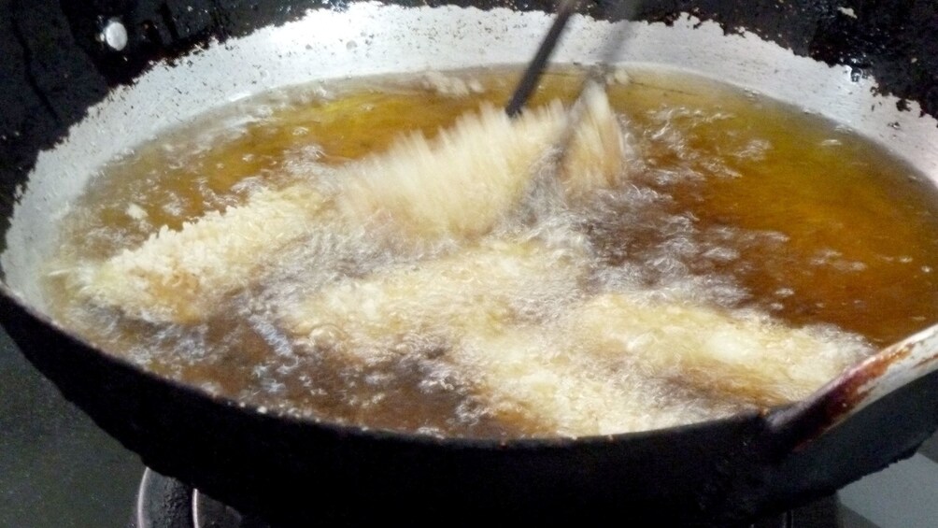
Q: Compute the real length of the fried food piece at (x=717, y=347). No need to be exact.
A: 11 cm
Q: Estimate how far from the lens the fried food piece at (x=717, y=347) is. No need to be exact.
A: 52 cm
